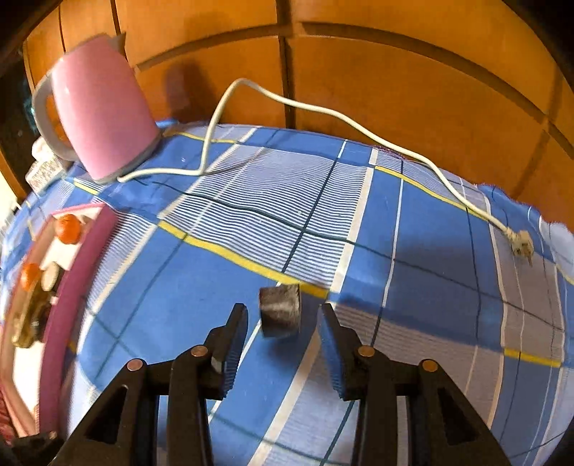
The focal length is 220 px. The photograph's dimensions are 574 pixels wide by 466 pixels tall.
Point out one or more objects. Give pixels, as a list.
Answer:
- plug [522,247]
- wooden panel wall [359,65]
- pink kettle [100,122]
- tray [65,287]

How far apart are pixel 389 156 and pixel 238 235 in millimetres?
199

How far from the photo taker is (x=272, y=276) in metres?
0.160

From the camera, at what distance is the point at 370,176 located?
0.210 meters

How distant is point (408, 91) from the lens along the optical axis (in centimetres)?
18.6

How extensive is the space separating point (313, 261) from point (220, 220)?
0.090 metres

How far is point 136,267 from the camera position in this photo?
0.164 metres

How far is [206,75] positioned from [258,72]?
9.8cm

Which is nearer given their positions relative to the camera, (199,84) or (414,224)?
(414,224)

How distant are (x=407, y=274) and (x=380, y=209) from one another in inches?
2.63

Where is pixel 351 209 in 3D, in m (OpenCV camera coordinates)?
(0.062, -0.036, 0.189)

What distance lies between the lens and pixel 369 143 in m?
0.267

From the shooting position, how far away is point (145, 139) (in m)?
0.254

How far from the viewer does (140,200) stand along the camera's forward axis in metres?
0.211

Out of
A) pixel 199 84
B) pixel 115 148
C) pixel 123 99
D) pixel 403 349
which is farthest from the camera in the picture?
pixel 199 84

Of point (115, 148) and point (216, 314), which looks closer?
point (216, 314)

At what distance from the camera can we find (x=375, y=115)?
0.234m

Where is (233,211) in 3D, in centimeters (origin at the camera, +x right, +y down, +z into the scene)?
(-4.5, -3.6, 19.6)
